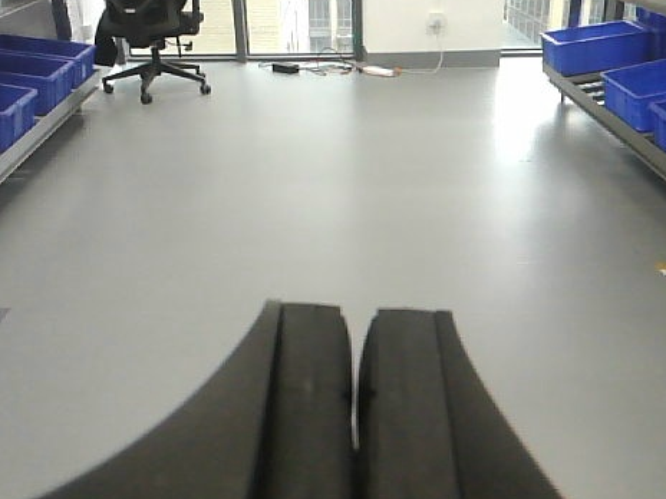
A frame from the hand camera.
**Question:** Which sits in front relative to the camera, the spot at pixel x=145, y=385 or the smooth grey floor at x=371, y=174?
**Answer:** The spot at pixel x=145, y=385

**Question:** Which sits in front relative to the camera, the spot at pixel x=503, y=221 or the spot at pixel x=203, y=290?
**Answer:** The spot at pixel x=203, y=290

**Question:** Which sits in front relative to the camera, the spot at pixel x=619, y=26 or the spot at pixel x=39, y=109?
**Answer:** The spot at pixel x=39, y=109

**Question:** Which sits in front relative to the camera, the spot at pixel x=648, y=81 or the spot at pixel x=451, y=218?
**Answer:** The spot at pixel x=451, y=218

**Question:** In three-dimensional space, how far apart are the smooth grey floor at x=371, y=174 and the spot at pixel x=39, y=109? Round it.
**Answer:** 1.4 metres

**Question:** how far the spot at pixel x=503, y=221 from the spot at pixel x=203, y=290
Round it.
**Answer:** 1.0 metres

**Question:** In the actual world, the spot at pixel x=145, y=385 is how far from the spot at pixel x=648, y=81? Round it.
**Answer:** 2.3 metres

